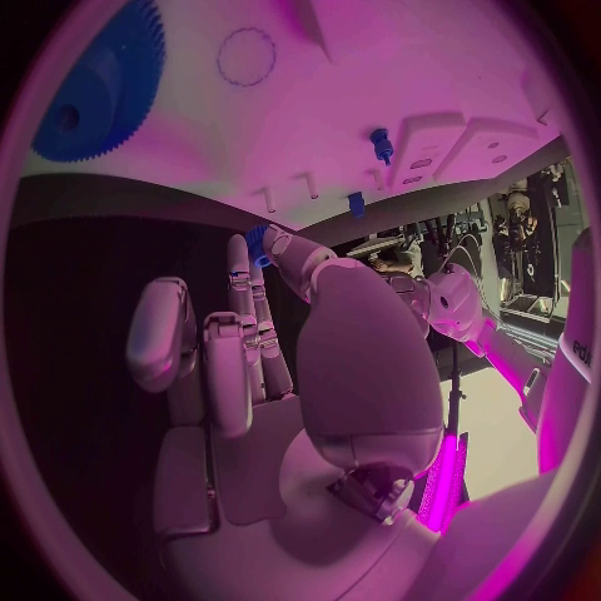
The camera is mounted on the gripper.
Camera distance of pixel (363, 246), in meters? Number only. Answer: 1.530
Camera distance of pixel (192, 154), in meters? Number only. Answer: 0.077
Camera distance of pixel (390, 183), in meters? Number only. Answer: 0.173
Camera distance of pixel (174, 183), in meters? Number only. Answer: 0.091
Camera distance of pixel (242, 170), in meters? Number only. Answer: 0.111
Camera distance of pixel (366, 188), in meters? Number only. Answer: 0.189
